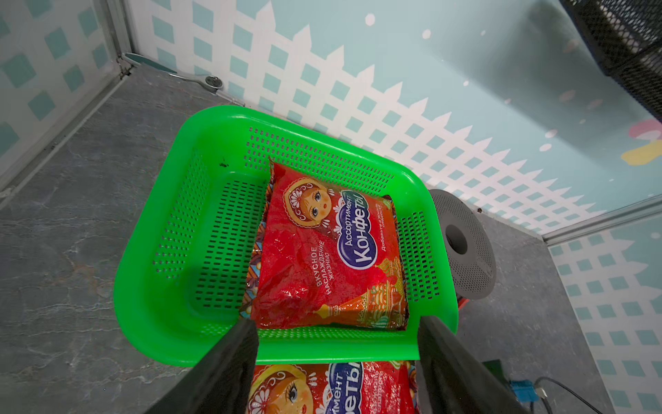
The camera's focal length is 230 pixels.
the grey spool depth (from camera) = 42.9 centimeters
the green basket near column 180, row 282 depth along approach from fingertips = 13.3 centimeters
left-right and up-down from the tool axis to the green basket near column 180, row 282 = Left: 17.4 centimeters and down: 10.7 centimeters
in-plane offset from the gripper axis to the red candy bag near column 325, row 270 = Left: 1.1 centimeters and down: 12.5 centimeters
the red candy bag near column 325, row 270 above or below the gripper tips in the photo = Above
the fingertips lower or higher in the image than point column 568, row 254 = Lower
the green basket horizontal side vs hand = Left
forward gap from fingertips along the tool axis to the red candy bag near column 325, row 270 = 16.9 centimeters
